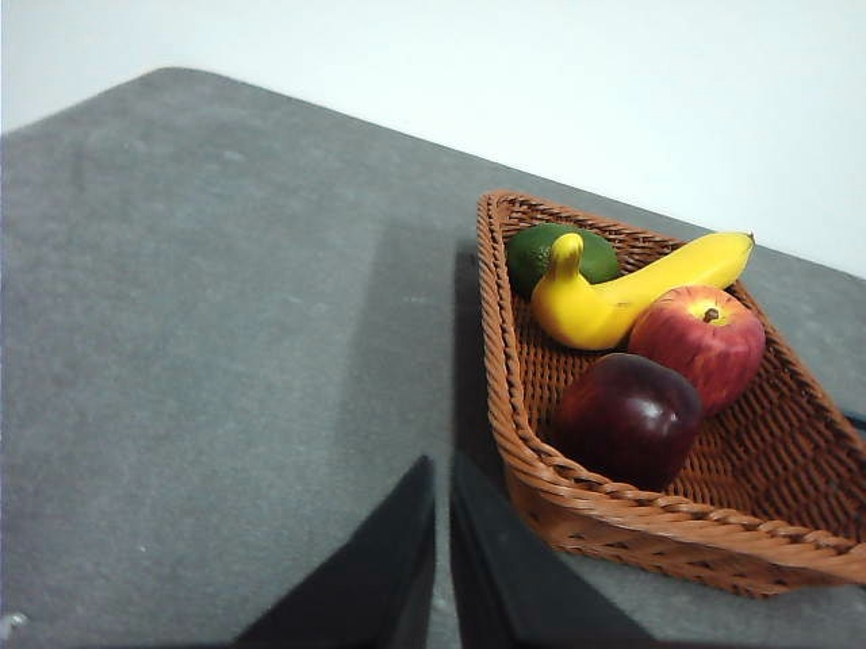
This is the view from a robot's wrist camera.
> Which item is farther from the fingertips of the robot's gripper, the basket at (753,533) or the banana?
The banana
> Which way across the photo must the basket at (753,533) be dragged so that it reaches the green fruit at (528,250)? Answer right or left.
Left
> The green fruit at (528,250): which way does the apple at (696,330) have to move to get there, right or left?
Left
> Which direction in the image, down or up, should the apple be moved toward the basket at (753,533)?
Down
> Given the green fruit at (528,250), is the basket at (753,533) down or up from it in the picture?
Down
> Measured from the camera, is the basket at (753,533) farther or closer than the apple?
Closer
